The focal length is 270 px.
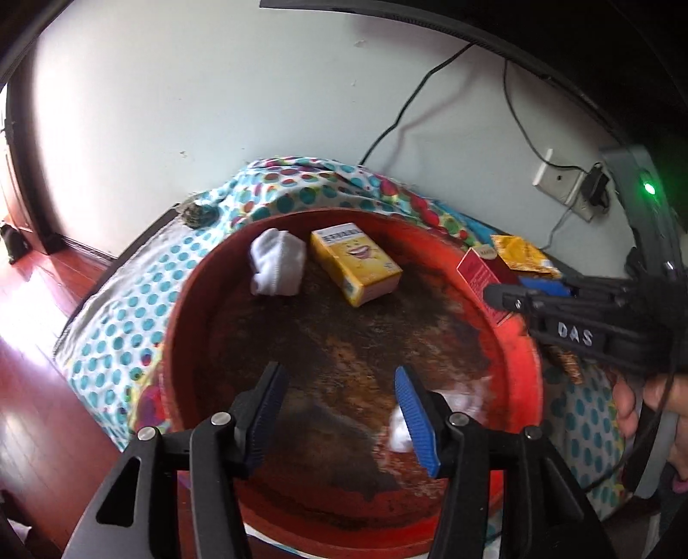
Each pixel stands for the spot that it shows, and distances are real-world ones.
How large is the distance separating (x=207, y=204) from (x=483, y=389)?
0.581 metres

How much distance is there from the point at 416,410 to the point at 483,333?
0.217m

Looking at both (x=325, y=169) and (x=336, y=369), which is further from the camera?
(x=325, y=169)

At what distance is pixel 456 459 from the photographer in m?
0.059

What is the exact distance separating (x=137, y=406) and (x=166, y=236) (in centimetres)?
45.6

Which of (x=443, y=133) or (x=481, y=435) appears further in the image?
(x=443, y=133)

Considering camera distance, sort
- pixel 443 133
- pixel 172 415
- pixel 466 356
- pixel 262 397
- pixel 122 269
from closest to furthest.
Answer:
pixel 262 397 < pixel 172 415 < pixel 466 356 < pixel 443 133 < pixel 122 269

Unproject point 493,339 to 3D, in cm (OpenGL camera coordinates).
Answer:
(16.9, -4.6, -25.5)

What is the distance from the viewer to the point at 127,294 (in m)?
0.372

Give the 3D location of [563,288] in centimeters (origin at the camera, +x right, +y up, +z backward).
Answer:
(16.8, 0.6, -14.6)

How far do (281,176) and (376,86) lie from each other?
22.3 cm

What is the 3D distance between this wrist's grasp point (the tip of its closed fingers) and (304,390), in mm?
75

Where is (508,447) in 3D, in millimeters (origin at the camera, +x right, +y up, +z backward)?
(53, -47, -61)

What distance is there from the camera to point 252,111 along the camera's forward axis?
0.393m

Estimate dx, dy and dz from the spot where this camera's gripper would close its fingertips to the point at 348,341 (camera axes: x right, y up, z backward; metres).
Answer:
(0.008, -0.003, -0.096)

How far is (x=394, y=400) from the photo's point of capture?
19.7cm

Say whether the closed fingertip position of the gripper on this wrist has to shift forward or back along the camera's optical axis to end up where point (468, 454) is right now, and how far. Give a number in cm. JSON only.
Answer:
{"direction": "back", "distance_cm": 7.3}

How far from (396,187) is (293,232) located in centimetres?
20.4

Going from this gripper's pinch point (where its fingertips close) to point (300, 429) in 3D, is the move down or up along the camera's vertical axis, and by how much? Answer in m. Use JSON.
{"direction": "down", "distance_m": 0.059}

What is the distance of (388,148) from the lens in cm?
40.8

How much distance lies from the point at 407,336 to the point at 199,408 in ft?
0.616

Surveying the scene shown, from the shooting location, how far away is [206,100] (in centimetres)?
37.9

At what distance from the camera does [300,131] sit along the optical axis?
41.3 centimetres

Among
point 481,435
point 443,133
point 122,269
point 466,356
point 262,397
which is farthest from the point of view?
point 122,269

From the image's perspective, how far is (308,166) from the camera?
390 millimetres

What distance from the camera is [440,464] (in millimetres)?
60

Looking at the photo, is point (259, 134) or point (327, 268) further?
point (259, 134)
